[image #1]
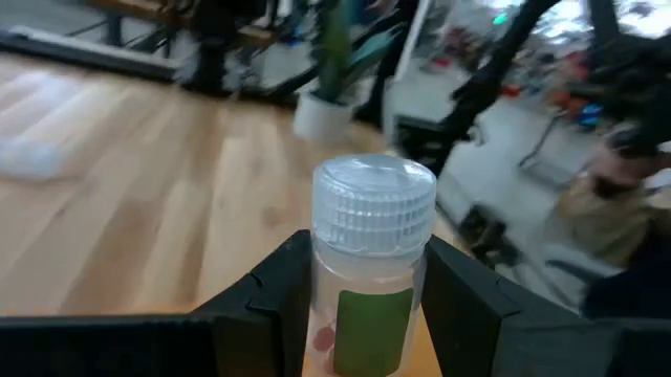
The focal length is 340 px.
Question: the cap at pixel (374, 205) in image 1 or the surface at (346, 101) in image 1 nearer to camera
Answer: the cap at pixel (374, 205) in image 1

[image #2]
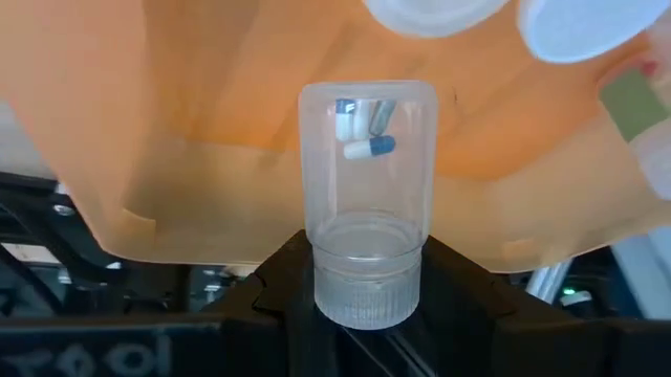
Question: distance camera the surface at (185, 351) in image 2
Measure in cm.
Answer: ~3.5 cm

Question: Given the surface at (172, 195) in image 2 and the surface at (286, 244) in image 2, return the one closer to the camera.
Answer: the surface at (286, 244) in image 2

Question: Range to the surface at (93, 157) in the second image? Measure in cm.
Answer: ~11.0 cm

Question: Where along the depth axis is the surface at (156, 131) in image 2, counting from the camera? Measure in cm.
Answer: ~15.8 cm

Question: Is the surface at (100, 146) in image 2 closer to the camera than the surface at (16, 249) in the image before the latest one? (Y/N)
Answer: Y

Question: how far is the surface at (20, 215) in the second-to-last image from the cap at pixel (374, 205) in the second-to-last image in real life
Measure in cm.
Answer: ~37.1 cm

